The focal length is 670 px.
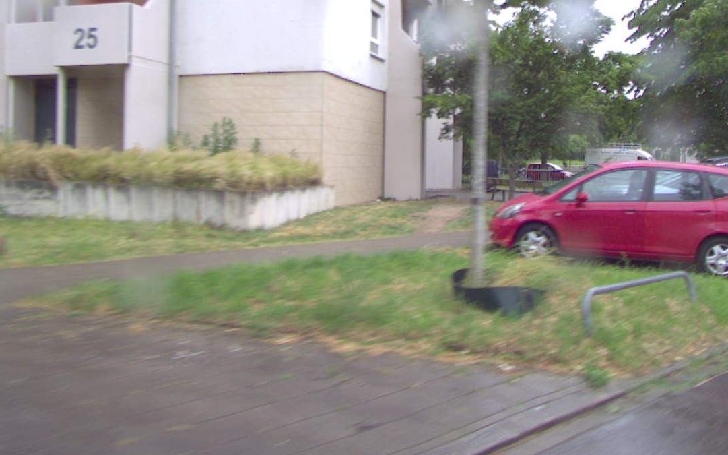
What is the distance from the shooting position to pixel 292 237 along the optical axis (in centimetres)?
1127

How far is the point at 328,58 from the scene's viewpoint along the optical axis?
592 inches

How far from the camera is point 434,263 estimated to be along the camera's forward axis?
320 inches

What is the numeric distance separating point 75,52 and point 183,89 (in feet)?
8.39

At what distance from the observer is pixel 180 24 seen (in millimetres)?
16057

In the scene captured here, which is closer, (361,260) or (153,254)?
(361,260)

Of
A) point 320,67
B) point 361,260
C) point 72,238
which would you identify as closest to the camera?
point 361,260

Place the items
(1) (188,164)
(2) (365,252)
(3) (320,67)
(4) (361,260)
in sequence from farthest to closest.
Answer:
(3) (320,67)
(1) (188,164)
(2) (365,252)
(4) (361,260)

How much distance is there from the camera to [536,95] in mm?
17650

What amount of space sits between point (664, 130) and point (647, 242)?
19484 millimetres

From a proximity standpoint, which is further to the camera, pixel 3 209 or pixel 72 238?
pixel 3 209

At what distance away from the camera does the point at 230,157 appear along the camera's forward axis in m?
13.4

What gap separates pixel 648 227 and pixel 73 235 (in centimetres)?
802

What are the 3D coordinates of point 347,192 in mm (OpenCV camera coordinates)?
(-397, -854, 16713)

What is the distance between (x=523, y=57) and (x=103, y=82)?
36.6 ft

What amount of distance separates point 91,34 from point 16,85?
13.6 ft

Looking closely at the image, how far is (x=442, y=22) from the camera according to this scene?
1759 centimetres

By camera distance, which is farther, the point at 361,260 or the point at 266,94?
the point at 266,94

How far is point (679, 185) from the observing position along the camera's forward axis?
9.22m

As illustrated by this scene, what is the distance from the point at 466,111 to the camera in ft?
57.5

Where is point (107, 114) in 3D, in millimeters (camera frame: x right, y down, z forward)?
(-6603, -2803, 17052)

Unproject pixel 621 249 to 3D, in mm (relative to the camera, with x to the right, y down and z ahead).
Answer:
(3582, 285, 9378)

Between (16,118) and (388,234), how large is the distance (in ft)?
37.3
